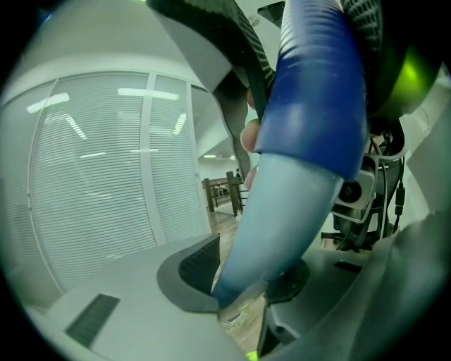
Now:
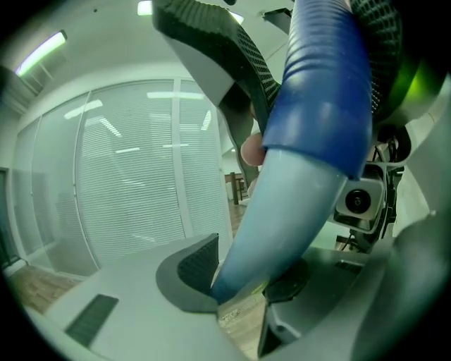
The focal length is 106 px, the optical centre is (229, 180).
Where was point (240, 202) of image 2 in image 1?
[216, 208]
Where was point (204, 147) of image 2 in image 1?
[178, 149]
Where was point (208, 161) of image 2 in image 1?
[183, 165]
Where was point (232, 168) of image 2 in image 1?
[207, 174]
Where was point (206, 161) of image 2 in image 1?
[180, 165]
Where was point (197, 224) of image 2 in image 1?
[174, 240]
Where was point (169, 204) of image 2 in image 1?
[137, 219]
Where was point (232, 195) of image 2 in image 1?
[207, 202]
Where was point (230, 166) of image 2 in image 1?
[203, 172]
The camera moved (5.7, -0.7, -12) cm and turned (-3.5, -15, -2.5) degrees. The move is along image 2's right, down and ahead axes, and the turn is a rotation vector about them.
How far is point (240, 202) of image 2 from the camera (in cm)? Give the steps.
Same point in image 1: (216, 208)
Lens distortion: small
Without the rotation = (216, 208) rotated by (3.5, 15, 2.5) degrees = (243, 201)
Parallax in x = 243 − 240 = 3 px, too small to triangulate
Depth by eye ≈ 437.1 cm
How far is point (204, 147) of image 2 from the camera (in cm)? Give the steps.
Same point in image 1: (178, 149)
Lens distortion: small
Without the rotation = (178, 149) rotated by (3.5, 15, 2.5) degrees = (210, 143)
Parallax in x = 210 − 204 = 6 px, too small to triangulate
Depth by eye ≈ 116.0 cm
